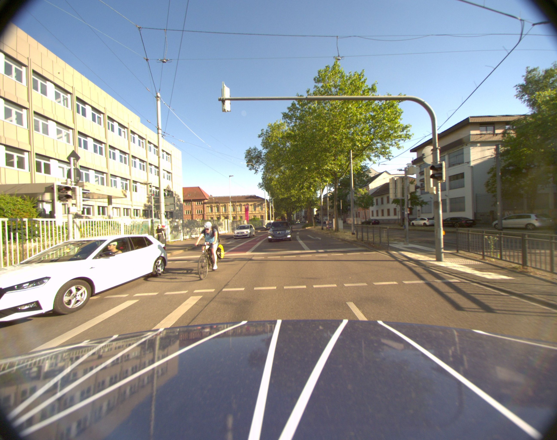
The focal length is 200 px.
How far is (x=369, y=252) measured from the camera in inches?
359

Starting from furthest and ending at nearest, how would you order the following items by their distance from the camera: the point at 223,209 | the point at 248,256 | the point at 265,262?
1. the point at 223,209
2. the point at 248,256
3. the point at 265,262

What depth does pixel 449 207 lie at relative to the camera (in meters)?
32.7

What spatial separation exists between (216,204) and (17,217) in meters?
68.7

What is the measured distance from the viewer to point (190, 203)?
78.0 meters

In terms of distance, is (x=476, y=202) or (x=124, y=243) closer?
(x=124, y=243)

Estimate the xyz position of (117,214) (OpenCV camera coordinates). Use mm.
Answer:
(-27090, -1362, 32761)

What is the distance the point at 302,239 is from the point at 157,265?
38.7ft

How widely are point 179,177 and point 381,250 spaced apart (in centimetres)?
5591

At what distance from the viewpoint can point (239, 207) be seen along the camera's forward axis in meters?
77.8

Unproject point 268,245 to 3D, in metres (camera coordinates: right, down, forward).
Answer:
(-0.78, 1.65, 13.98)

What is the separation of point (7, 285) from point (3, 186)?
77.1ft

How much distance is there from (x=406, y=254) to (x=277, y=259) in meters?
5.44

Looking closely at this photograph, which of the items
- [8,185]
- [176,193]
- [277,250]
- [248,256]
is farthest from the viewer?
[176,193]

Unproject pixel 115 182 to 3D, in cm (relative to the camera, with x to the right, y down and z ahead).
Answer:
(-2971, -714, 3538)

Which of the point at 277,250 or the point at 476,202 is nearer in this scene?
the point at 277,250

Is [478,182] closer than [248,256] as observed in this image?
No

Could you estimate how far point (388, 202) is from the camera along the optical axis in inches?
1974

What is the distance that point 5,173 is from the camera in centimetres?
1914

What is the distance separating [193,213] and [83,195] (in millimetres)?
76126

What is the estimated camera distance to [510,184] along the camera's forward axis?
25.0 metres

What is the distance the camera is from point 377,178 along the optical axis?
60290 millimetres

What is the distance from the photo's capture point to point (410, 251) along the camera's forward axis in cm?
893
